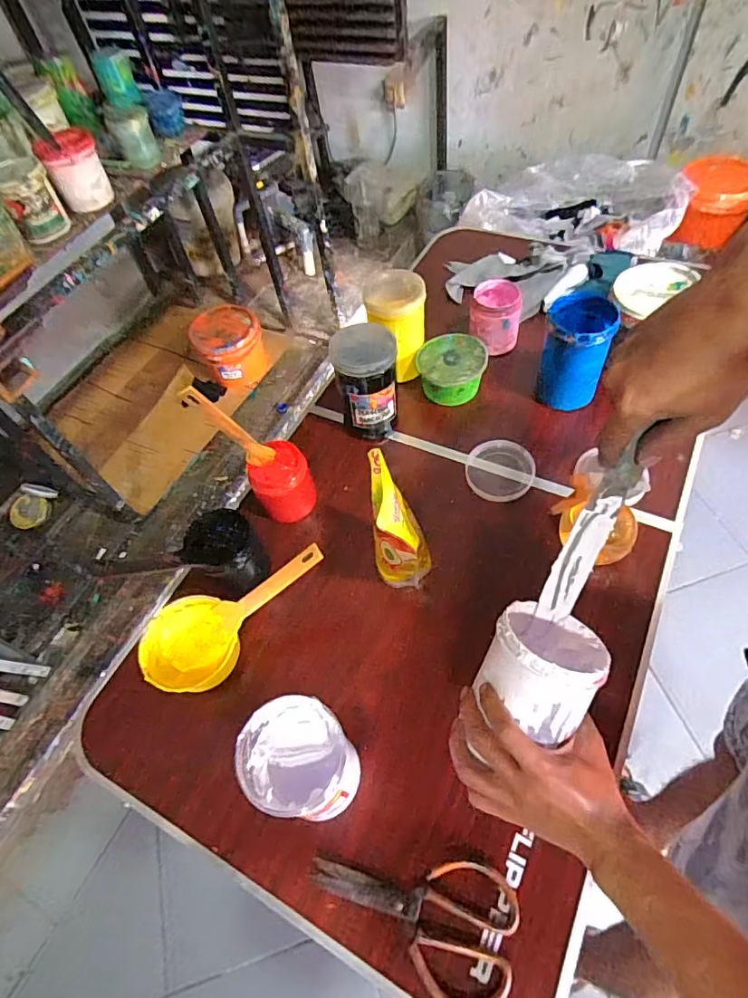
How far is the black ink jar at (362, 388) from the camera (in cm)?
79.4
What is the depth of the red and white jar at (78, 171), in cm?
116.1
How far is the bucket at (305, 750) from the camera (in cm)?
51.5
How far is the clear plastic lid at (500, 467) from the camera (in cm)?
77.6
